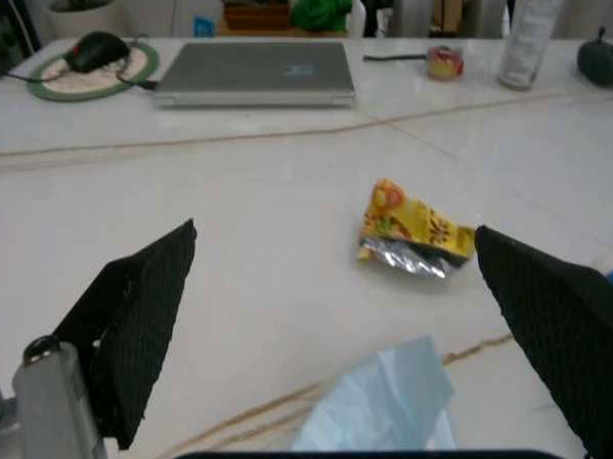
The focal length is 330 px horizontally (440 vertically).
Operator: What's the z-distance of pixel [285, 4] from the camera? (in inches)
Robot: Approximately 76.6 in
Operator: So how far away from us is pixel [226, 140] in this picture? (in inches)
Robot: Approximately 17.6 in
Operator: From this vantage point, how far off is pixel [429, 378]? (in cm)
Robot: Approximately 21.4 cm
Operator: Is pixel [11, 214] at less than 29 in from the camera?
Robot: Yes
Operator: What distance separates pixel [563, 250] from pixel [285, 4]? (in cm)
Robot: Approximately 194.4 cm
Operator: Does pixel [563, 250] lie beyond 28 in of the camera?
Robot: No
